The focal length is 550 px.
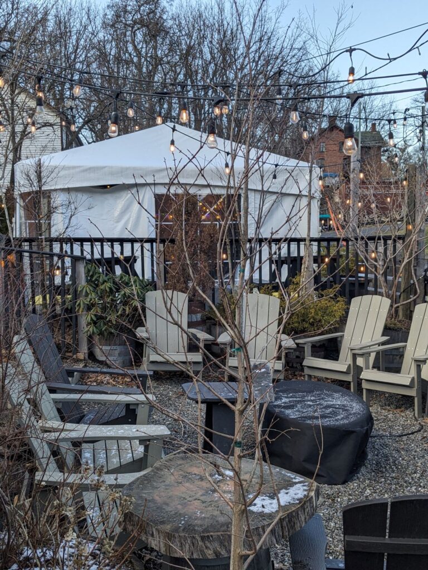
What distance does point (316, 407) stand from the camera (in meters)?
4.21

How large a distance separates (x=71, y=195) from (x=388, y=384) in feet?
24.8

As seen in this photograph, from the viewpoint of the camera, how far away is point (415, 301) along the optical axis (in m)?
7.24

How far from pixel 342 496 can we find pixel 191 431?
1.56 m

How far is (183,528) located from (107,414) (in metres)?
1.91

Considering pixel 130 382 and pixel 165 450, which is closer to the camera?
pixel 165 450

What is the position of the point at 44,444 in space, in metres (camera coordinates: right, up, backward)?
(-0.90, -0.85, -2.90)

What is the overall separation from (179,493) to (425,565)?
3.60 ft

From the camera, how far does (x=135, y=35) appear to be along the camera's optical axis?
2225 centimetres

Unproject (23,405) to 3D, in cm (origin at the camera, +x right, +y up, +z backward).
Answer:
(-103, -65, -295)

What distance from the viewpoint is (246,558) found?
2.43 m

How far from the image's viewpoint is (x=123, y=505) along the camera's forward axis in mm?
2160

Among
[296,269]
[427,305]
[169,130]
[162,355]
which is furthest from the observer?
[169,130]

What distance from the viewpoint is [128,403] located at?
376 cm

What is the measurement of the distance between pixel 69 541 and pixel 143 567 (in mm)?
578

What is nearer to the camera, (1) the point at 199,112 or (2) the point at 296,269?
(2) the point at 296,269

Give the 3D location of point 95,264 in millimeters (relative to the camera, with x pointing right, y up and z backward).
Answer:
(-1526, 268, -7023)

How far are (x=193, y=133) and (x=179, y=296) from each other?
7042 mm

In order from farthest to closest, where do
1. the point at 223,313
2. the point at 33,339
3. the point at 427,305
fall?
the point at 223,313
the point at 427,305
the point at 33,339

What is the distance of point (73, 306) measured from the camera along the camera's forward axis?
7.10 meters

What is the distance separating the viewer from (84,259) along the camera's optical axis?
6.81m

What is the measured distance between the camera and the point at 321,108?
771cm

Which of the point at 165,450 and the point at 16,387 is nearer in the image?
the point at 16,387
